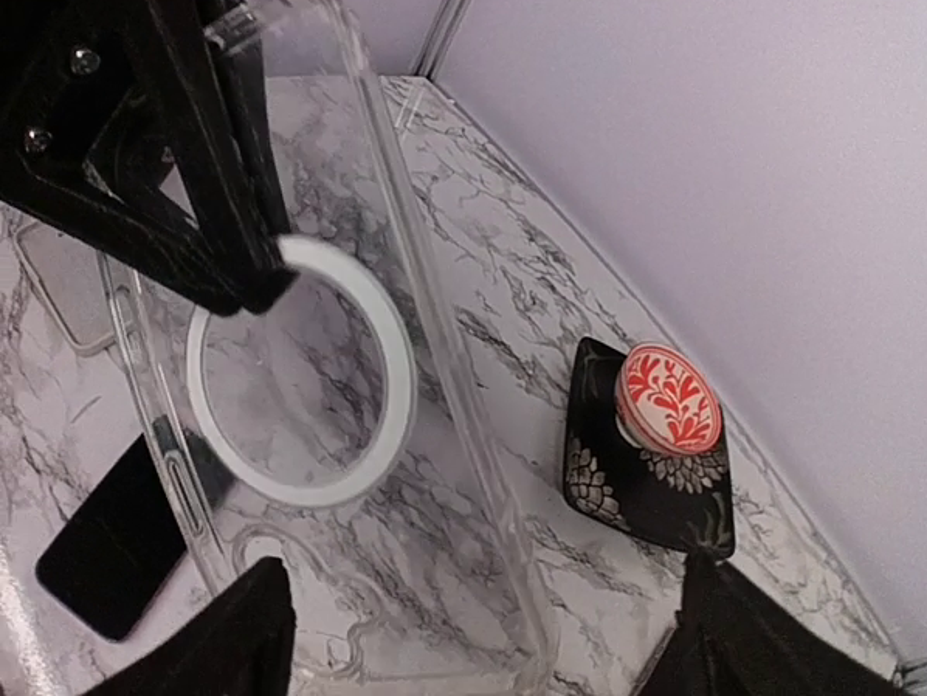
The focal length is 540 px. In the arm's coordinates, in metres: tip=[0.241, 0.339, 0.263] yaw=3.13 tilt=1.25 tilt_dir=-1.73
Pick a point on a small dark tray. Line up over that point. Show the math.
Small dark tray: pixel (670, 503)
Spot straight below the gripper: (318, 676)
Offset right in the picture ≈ 0.290 m
Offset up in the picture ≈ 0.161 m
Picture right, in the arm's axes = (cos(yaw), sin(yaw)) = (cos(3.13), sin(3.13)) = (-1.000, 0.012)
Picture up, in the arm's axes = (-sin(yaw), cos(yaw)) = (-0.012, -1.000)
Move = offset right · picture right + offset up · picture up = 0.290 · (-1.000, 0.012) + 0.161 · (-0.012, -1.000) = (-0.292, -0.158) m
New position = tip + move = (0.241, 0.339) + (-0.292, -0.158) = (-0.051, 0.181) m
Length of the move = √((-0.292)² + (-0.158)²) = 0.332 m
Lined up before the move (within 0.02 m)? 0.332 ≥ 0.02, so no
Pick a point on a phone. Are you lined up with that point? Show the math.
Phone: pixel (109, 563)
Spot straight below the gripper: (318, 676)
Offset right in the picture ≈ -0.135 m
Offset up in the picture ≈ 0.035 m
Picture right, in the arm's axes = (cos(yaw), sin(yaw)) = (cos(3.13), sin(3.13)) = (-1.000, 0.012)
Picture up, in the arm's axes = (-sin(yaw), cos(yaw)) = (-0.012, -1.000)
Move = offset right · picture right + offset up · picture up = -0.135 · (-1.000, 0.012) + 0.035 · (-0.012, -1.000) = (0.135, -0.037) m
New position = tip + move = (0.241, 0.339) + (0.135, -0.037) = (0.376, 0.302) m
Length of the move = √(0.135² + (-0.037)²) = 0.140 m
Lined up (within 0.02 m)? 0.140 ≥ 0.02, so no
